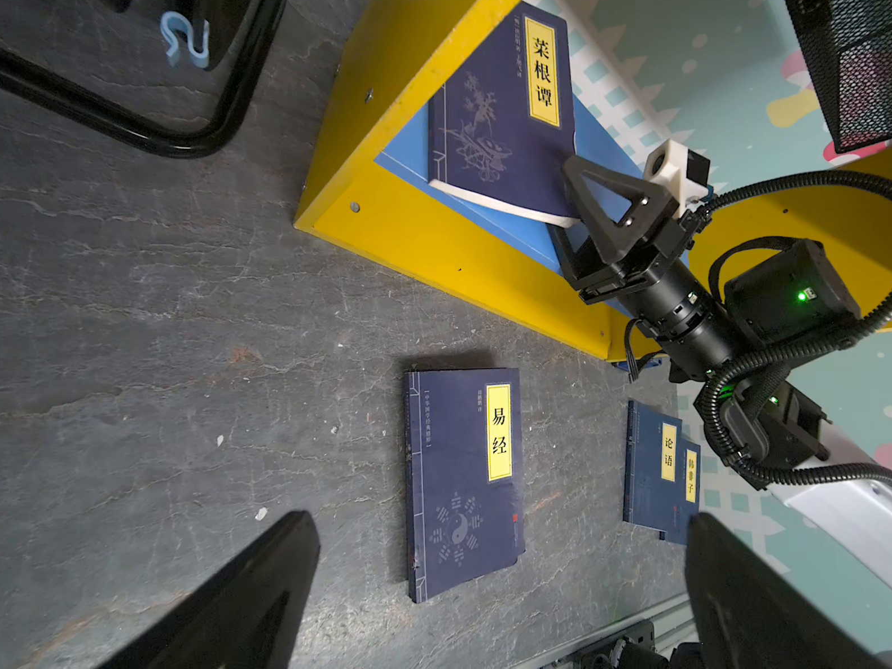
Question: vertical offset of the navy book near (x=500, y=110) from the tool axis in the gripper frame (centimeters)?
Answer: Up: 9cm.

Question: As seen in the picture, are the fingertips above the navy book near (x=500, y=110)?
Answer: No.

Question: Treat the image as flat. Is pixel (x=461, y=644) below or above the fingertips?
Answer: Below.

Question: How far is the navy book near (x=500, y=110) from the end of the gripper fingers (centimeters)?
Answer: 26cm.

